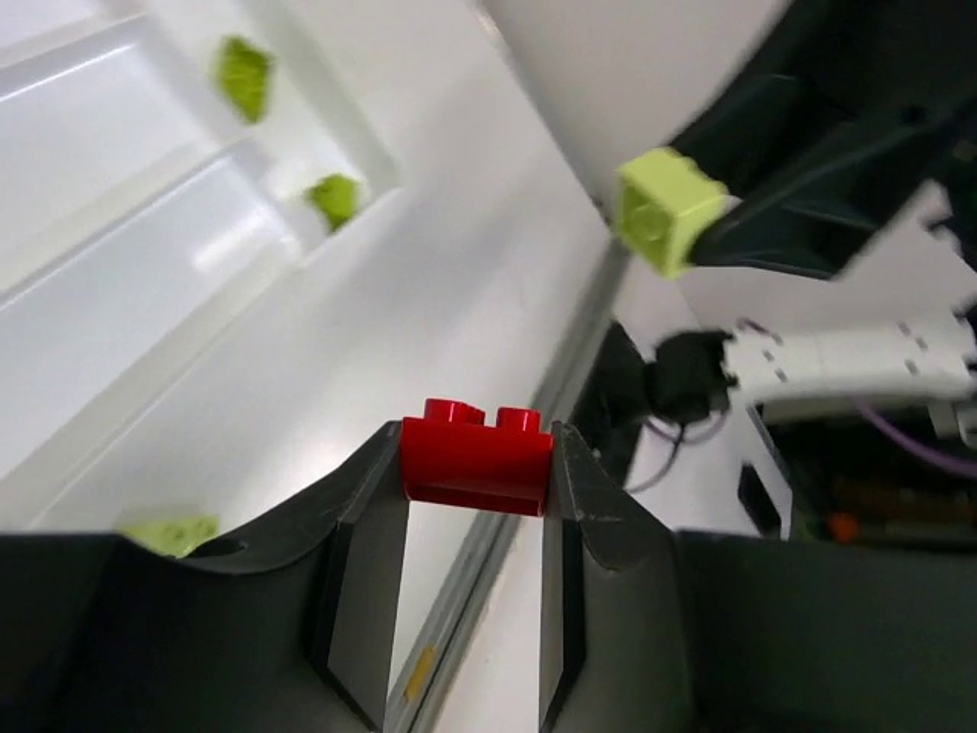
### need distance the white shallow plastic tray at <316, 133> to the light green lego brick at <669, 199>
34.5 centimeters

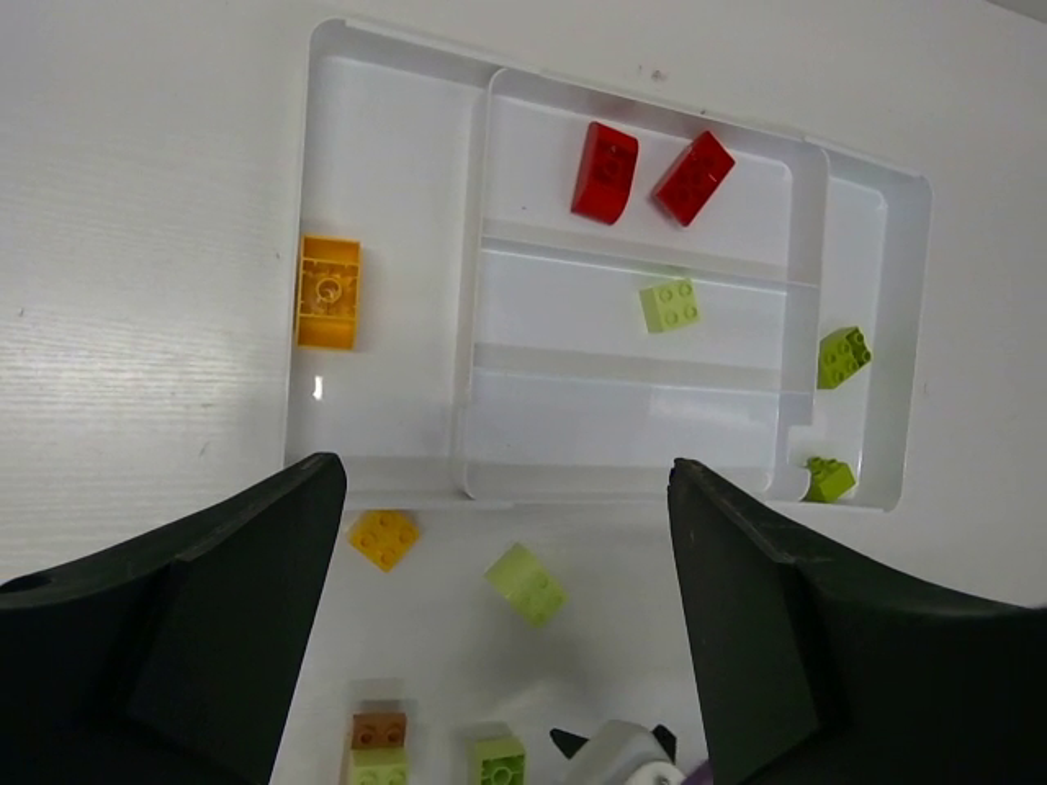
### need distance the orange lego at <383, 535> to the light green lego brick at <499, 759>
17.2 centimeters

